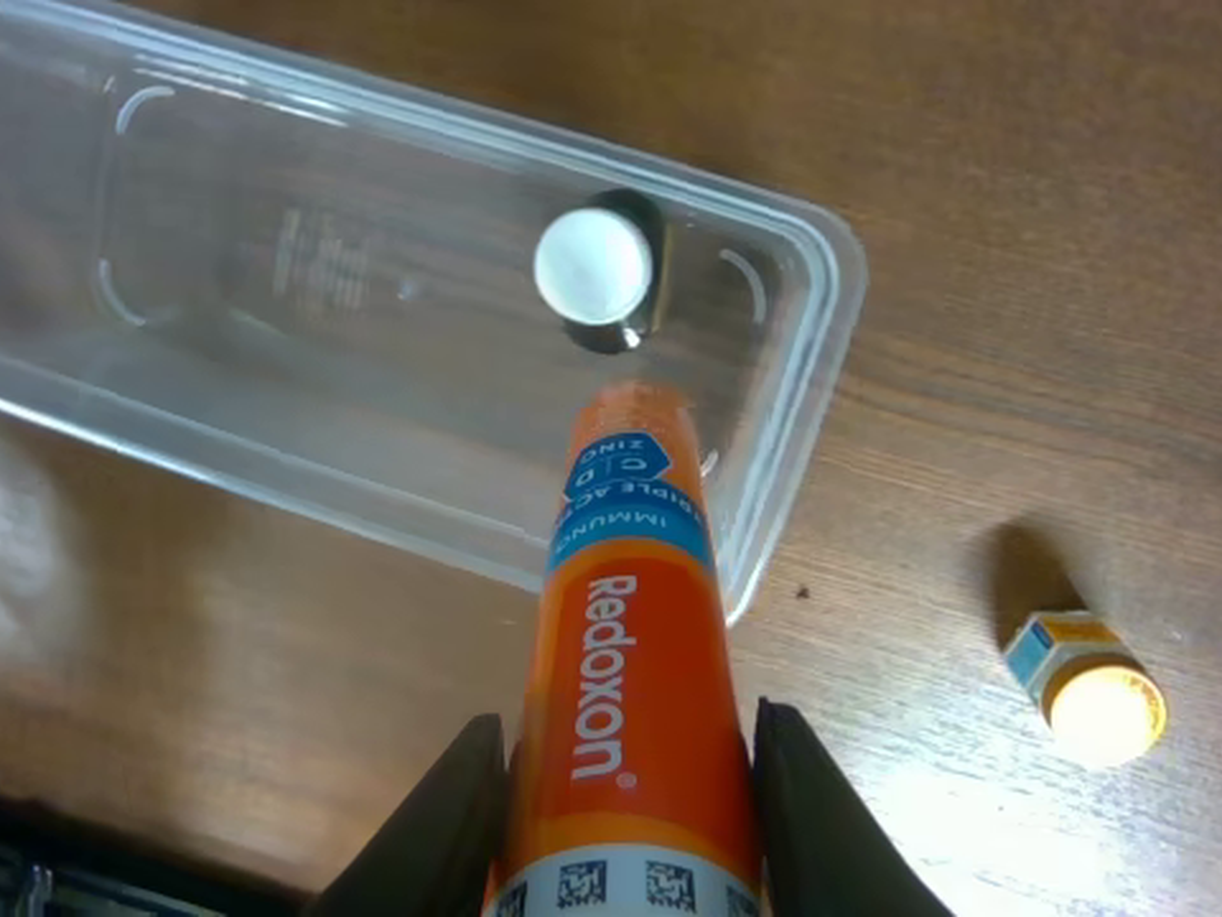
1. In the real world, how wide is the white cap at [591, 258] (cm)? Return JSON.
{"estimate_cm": 3.1}
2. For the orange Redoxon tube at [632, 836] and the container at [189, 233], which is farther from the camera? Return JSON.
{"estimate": "container"}
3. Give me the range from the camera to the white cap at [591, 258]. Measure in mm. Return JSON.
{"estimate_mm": 218}
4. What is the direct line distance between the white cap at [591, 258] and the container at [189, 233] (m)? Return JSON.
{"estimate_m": 0.228}
